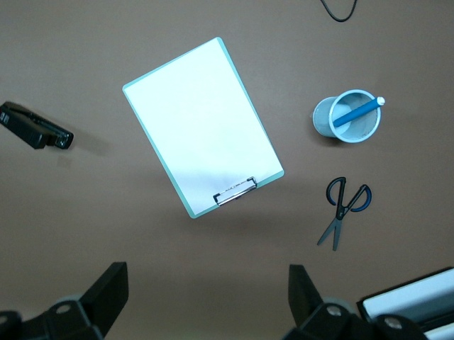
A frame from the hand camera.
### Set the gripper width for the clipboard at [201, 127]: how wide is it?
Approx. 22.2 cm

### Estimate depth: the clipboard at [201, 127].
Approx. 56.3 cm

